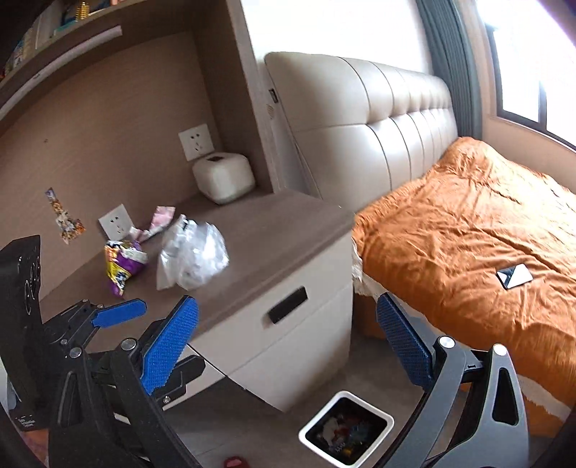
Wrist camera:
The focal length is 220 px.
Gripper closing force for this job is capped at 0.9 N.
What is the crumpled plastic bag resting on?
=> The crumpled plastic bag is on the dark countertop of the cabinet.
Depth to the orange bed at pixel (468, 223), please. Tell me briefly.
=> Maybe 627 millimetres.
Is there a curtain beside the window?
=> Yes, there is.
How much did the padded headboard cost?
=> The photo can't tell me what the headboard cost.
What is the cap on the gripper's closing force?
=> 0.9 N
